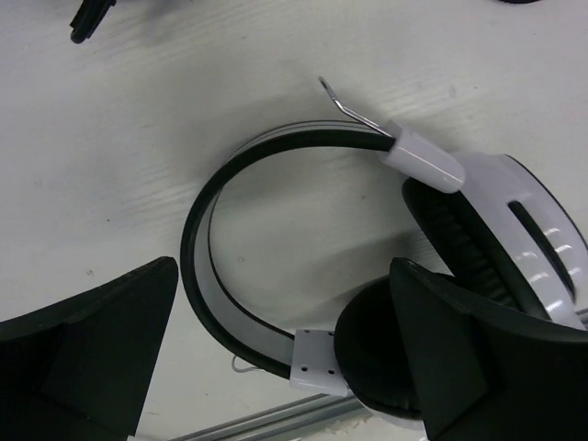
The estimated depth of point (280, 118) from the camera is one hundred ninety-six millimetres.
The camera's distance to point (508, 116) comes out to two hundred twelve millimetres.
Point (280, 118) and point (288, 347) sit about one hundred thirty-seven millimetres from each other.
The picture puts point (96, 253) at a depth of two hundred sixteen millimetres.
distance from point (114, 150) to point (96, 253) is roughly sixty-seven millimetres
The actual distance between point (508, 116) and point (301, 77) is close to one hundred twenty-seven millimetres.
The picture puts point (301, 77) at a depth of one hundred eighty-eight millimetres.
